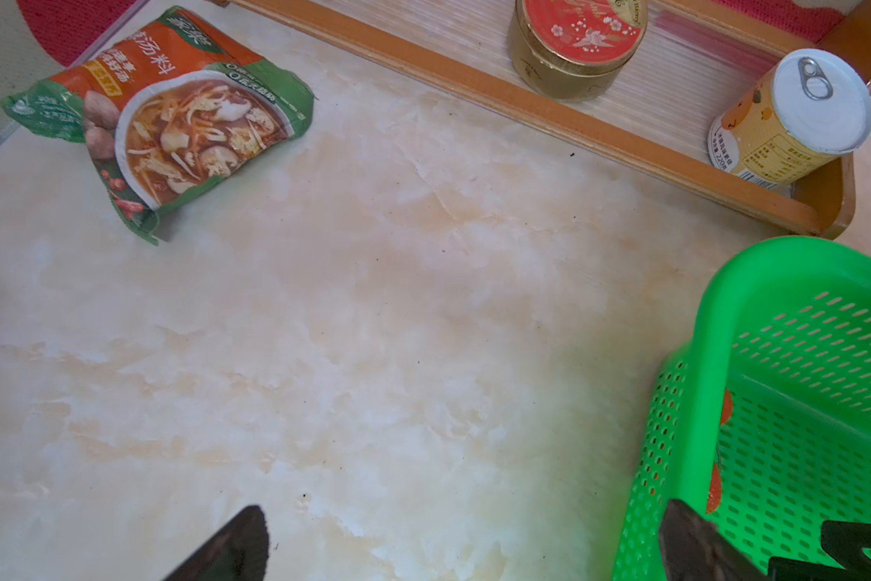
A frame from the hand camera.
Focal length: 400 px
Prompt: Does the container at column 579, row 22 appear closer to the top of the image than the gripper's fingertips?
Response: yes

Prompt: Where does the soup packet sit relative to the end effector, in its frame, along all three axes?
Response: 175 millimeters left, 74 millimeters up and 214 millimeters forward

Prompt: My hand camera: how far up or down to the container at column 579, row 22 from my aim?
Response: 121 millimeters up

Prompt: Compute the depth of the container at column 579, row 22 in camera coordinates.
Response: approximately 291 millimeters

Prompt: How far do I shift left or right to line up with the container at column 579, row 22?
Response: 88 millimeters right

